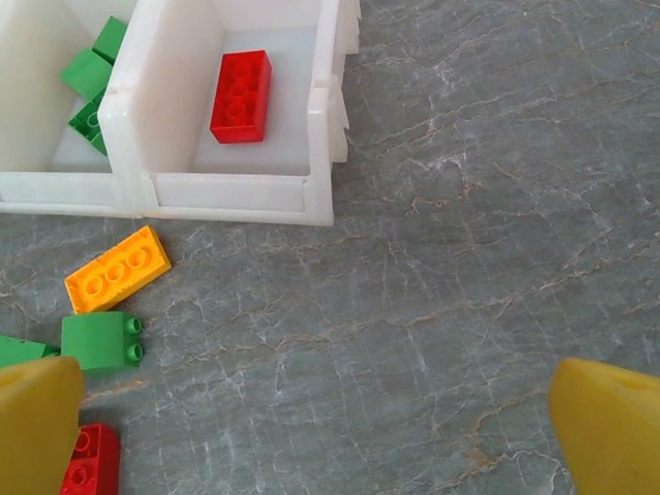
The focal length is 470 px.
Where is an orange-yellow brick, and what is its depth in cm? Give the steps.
Position in the image: (138, 260)
Edges: (71, 303), (161, 245)
Size in the image = sqrt((161 - 71)^2 + (303 - 245)^2) = 107 px
Real size: about 6.7 cm
Depth = focal length * real size / size in the image = 470 * 6.7 / 107 = 29.4 cm
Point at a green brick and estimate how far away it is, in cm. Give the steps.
Position in the image: (103, 340)
Edges: (99, 312), (104, 374)
Size in the image = sqrt((104 - 99)^2 + (374 - 312)^2) = 62 px
Real size: about 3.5 cm
Depth = focal length * real size / size in the image = 470 * 3.5 / 62 = 26.5 cm
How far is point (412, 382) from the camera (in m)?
0.24
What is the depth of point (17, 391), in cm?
7.5
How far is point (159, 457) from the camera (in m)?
0.25
